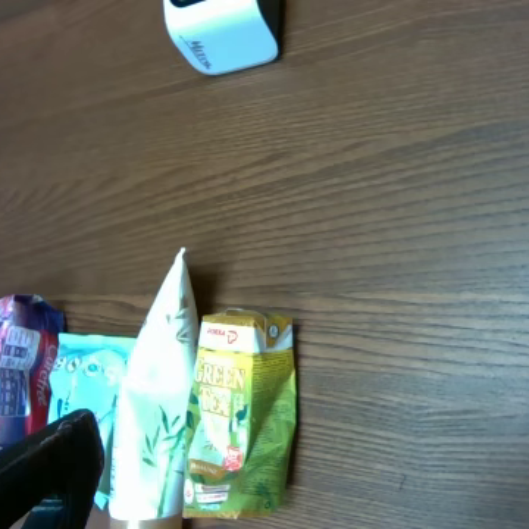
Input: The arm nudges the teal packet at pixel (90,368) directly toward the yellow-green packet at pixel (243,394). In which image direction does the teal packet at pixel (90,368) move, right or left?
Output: Right.
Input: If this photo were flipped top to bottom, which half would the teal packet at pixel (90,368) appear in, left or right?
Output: Left.
